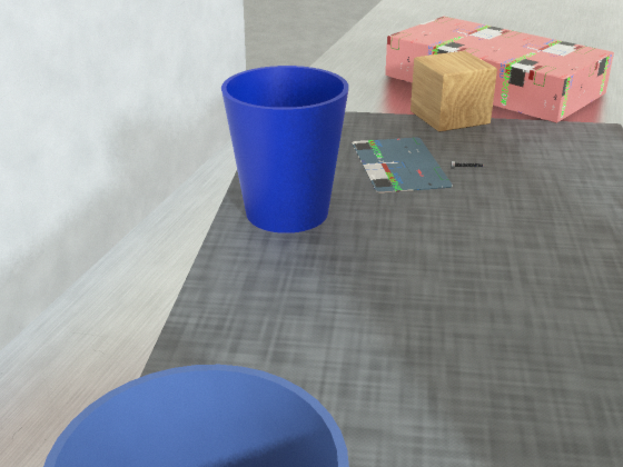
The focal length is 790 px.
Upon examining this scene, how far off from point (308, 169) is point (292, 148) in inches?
0.75

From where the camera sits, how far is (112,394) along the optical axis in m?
0.245

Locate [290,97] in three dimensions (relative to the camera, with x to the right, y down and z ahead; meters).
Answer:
(-0.013, -0.087, 0.505)

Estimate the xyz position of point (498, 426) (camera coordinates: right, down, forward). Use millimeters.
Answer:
(82, 84, 343)

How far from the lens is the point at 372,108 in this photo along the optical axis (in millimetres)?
671

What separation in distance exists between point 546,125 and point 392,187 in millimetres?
175

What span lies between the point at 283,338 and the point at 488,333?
0.105 m

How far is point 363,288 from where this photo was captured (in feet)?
1.429

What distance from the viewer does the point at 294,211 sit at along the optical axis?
18.84 inches

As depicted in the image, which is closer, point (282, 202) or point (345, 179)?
point (282, 202)

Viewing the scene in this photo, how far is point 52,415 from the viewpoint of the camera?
34.9 centimetres

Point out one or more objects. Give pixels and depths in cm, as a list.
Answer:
- cube [453, 90]: 61.0 cm
- box [518, 59]: 66.2 cm
- card [401, 165]: 57.1 cm
- cup [286, 142]: 44.8 cm

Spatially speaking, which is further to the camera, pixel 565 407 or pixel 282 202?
pixel 282 202

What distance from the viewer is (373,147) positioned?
0.598 m

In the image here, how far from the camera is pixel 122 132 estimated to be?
3.214 ft

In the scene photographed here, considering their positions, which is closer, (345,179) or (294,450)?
(294,450)

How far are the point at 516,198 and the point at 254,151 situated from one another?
18.6 centimetres

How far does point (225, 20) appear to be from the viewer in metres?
1.205
